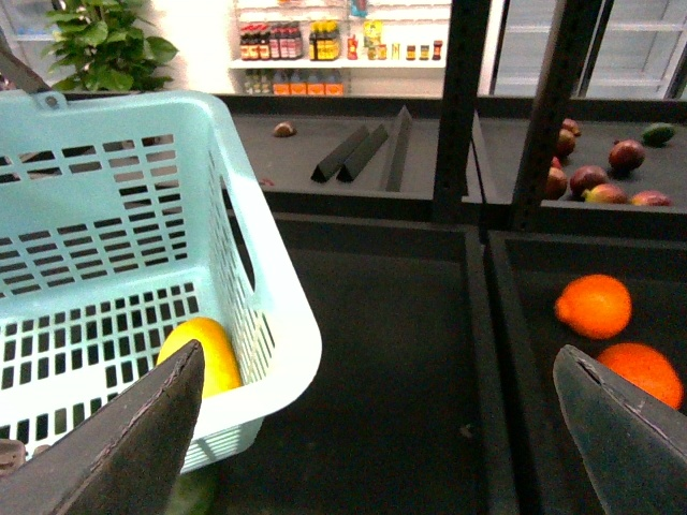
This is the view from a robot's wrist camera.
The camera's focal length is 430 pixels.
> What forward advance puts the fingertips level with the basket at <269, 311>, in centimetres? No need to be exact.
12 centimetres.
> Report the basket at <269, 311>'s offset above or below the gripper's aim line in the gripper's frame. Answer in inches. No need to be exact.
Down 3 inches.
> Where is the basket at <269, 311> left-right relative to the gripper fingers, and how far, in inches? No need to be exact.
Left 2 inches.
